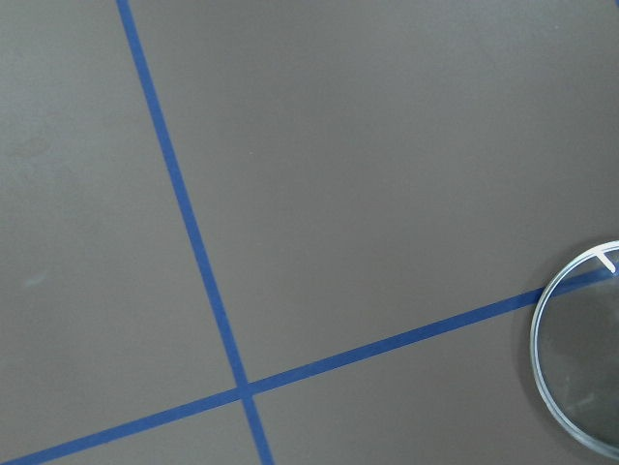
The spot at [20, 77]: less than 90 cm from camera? yes
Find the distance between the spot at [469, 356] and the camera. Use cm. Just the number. 36.3
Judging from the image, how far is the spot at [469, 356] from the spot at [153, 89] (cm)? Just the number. 34.9
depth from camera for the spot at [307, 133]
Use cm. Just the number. 38.2
